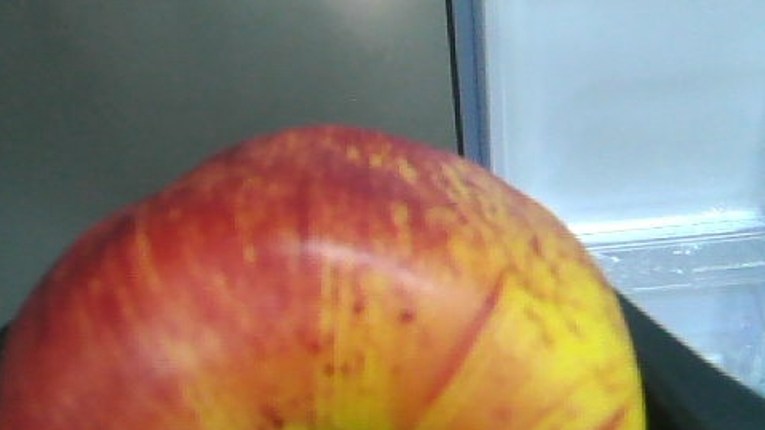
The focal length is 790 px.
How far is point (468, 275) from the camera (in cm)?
7.4
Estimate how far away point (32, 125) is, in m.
2.407
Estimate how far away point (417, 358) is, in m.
0.071
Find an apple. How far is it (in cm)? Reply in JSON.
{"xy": [337, 325], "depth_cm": 7.0}
